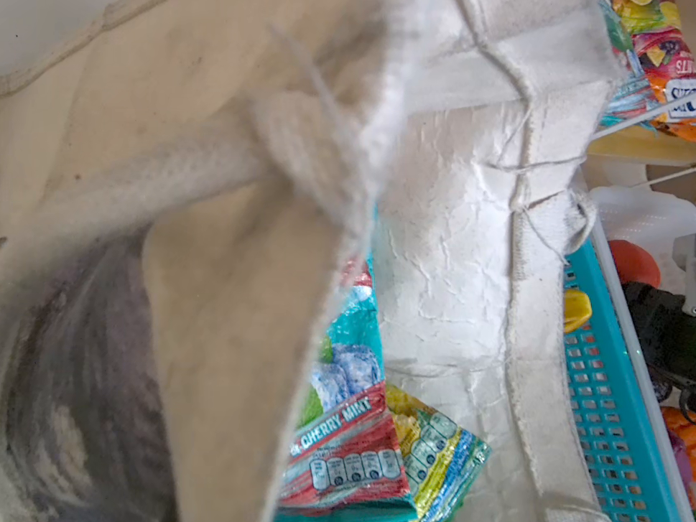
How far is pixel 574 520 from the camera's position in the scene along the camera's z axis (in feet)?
0.97

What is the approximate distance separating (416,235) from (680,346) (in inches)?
15.61

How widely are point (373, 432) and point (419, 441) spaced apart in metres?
0.02

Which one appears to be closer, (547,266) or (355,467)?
(355,467)

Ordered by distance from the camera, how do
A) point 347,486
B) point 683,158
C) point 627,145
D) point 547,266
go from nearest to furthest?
point 347,486 < point 547,266 < point 627,145 < point 683,158

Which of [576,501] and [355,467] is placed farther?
[576,501]

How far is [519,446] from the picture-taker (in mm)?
308

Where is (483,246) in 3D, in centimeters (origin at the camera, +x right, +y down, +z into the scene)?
(6.3, -0.8, 27.1)

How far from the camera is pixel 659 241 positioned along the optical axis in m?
0.71

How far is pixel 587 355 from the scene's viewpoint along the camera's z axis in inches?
20.22

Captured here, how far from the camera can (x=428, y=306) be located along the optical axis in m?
0.29

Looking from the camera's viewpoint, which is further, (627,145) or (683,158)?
(683,158)

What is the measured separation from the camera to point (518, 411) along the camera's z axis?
0.31 meters

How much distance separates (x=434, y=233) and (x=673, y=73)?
0.37 meters

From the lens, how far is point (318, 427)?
253mm

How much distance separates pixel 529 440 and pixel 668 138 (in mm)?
349

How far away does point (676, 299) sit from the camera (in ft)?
1.89

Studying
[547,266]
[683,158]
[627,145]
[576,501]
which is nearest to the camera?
[547,266]

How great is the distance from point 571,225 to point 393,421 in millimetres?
123

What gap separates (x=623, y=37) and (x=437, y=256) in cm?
29.4

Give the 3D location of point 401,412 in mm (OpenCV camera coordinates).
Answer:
(23, 73, 276)

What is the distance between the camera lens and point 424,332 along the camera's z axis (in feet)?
1.00

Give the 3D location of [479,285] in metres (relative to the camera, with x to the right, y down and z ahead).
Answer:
(0.064, 0.011, 0.284)
